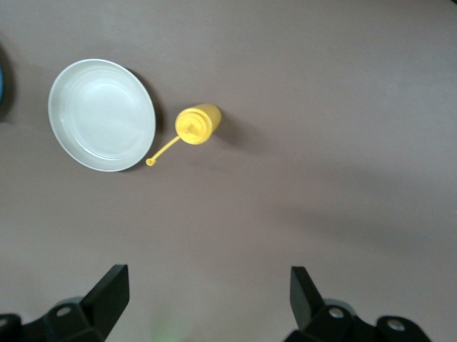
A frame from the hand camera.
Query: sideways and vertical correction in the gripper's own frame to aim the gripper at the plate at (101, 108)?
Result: left by 8.8 in; up by 5.4 in
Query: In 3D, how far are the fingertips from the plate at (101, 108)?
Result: 17.5 in
